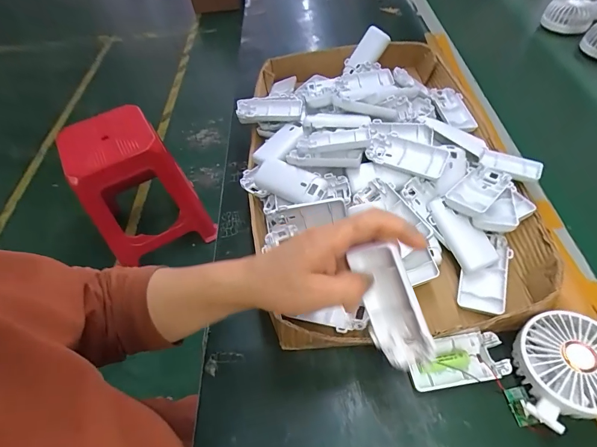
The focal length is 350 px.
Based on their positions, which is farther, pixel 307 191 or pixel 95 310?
pixel 307 191

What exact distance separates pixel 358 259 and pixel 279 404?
0.602ft

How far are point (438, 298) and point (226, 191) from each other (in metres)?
0.320

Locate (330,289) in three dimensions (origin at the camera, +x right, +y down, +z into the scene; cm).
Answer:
(2.2, 4.6, 24.7)

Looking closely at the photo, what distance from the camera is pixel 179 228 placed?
1207 mm

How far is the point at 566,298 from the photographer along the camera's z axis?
37.9 centimetres

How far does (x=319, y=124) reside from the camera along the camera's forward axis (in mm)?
484

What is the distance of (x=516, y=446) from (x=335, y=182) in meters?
0.317

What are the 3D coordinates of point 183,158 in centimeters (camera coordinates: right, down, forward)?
(-51.1, -29.1, 157.3)

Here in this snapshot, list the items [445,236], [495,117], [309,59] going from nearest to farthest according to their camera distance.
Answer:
1. [445,236]
2. [495,117]
3. [309,59]

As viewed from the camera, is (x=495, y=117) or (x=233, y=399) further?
(x=495, y=117)

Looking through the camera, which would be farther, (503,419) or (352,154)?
(352,154)

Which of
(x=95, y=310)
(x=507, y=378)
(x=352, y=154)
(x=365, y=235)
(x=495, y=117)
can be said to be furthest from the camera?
(x=495, y=117)

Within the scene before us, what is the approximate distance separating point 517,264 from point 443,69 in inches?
14.03

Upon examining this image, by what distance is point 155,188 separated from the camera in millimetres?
1423

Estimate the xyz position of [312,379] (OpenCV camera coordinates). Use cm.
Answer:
(1.4, 16.1, 36.5)

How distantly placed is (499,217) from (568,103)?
349 mm

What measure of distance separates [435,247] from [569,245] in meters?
0.159

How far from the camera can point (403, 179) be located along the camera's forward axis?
1.412 ft

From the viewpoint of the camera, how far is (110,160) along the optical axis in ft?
3.257

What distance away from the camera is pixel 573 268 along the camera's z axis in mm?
398

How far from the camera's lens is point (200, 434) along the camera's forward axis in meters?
0.337

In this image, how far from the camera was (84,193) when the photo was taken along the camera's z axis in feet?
3.375
